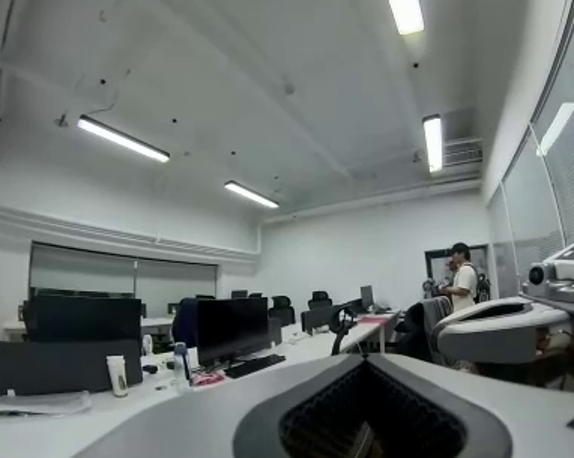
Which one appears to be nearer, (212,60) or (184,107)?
(212,60)

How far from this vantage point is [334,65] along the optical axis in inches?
91.02

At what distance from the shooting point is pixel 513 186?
5.375 feet

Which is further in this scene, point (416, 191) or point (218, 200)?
point (218, 200)

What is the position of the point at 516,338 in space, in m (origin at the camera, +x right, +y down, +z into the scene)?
(0.157, 0.082, 0.096)

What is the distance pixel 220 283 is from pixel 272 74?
4420 millimetres

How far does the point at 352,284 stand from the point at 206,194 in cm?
366.6

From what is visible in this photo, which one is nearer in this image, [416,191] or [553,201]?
[553,201]

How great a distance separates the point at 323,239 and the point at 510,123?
13.427 ft

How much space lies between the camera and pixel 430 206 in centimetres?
381.1

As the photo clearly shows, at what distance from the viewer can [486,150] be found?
2.364 meters

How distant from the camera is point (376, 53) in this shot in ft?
6.742

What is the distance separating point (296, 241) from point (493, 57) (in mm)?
4914

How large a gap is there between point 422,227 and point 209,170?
4.367m

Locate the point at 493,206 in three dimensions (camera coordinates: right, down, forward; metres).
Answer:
(3.105, -0.400, 2.504)

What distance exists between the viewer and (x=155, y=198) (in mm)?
4269

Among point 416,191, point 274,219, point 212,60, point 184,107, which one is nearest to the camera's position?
point 212,60

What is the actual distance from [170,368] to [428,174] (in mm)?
4747

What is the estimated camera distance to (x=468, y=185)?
123.90 inches

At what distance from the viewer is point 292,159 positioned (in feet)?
13.869

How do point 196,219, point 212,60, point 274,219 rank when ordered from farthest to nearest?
point 274,219
point 196,219
point 212,60

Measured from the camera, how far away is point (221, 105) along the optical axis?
118.22 inches

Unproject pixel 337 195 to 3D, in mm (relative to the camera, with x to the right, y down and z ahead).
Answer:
(1090, -747, 4943)
